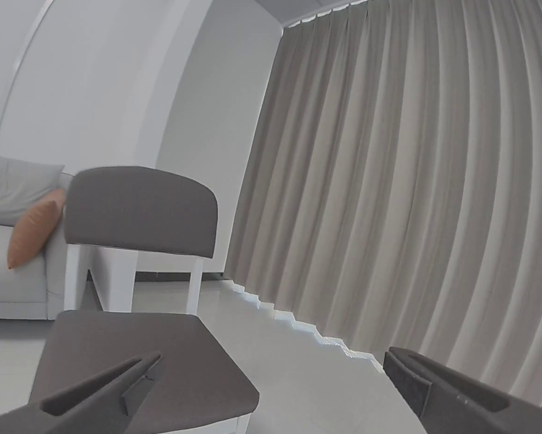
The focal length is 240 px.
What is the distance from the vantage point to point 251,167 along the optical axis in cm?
240.0

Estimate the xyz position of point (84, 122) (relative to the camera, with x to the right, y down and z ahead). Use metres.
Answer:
(-1.266, -0.668, 1.333)

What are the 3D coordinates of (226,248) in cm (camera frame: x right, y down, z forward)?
(-45.0, 31.2, 237.2)

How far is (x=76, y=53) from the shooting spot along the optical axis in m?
1.18

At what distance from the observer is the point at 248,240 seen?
2.26 m

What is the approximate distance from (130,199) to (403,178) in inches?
58.82

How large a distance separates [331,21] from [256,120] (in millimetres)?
1286

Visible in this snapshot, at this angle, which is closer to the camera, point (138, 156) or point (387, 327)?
point (138, 156)

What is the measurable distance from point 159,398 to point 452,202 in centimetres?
156.7

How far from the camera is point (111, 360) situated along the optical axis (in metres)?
0.34

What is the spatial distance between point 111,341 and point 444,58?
7.266ft

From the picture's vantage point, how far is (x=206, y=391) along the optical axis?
1.113 ft

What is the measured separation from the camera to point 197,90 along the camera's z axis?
1912 mm

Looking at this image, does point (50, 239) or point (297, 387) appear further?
point (297, 387)

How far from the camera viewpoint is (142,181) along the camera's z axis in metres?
0.57

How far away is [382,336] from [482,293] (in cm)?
65.6

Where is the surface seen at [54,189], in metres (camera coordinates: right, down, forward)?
(-1.239, -0.184, 1.083)

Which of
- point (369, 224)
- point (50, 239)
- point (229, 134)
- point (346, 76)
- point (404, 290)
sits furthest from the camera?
point (229, 134)

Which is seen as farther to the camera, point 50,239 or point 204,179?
point 204,179

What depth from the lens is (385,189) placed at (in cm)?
148.5

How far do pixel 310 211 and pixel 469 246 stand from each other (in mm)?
1114

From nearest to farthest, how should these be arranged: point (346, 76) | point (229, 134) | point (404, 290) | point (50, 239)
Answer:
point (50, 239), point (404, 290), point (346, 76), point (229, 134)

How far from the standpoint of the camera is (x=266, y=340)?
1390mm
